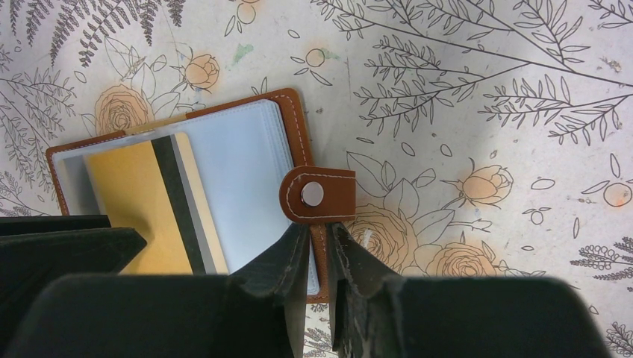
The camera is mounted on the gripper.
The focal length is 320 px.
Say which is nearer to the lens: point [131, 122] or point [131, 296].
point [131, 296]
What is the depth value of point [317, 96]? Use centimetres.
14.5
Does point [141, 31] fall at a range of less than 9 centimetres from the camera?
No
